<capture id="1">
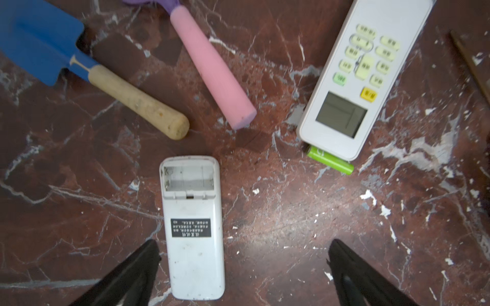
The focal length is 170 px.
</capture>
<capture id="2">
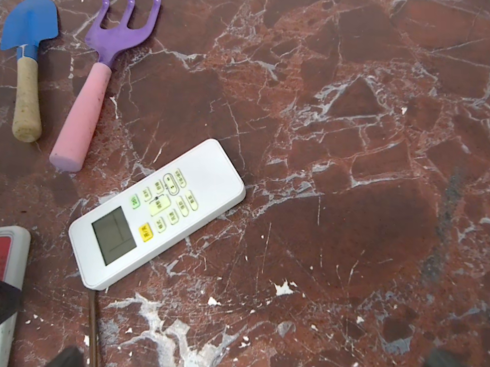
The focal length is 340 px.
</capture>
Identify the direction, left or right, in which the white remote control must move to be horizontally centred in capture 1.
left
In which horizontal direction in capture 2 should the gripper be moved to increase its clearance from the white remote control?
right
